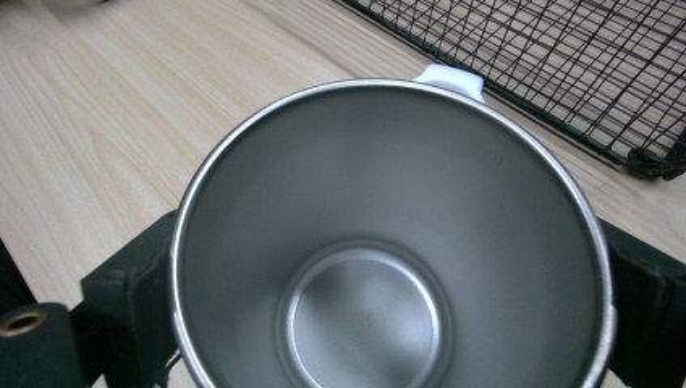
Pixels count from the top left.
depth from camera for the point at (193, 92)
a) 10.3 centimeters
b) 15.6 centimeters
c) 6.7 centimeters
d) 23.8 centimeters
d
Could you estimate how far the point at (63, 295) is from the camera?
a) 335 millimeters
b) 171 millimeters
b
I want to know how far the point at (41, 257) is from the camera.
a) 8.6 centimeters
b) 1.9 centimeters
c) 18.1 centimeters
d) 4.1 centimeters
c
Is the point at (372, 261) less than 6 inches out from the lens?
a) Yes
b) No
a
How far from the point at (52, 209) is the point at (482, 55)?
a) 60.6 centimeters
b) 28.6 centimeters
b
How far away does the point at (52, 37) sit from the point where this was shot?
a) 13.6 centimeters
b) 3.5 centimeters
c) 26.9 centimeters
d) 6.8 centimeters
c
